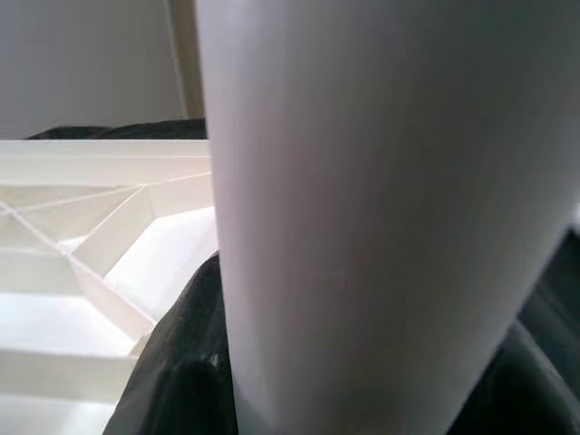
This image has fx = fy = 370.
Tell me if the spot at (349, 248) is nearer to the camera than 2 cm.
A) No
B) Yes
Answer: A) No
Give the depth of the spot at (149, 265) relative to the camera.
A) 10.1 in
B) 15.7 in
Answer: A) 10.1 in
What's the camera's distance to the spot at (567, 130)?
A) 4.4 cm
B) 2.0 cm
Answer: A) 4.4 cm
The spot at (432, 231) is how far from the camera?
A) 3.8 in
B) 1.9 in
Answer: B) 1.9 in
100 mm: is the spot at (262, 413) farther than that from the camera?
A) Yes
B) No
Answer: B) No
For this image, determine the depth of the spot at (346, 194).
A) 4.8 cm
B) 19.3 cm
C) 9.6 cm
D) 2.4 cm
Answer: A) 4.8 cm
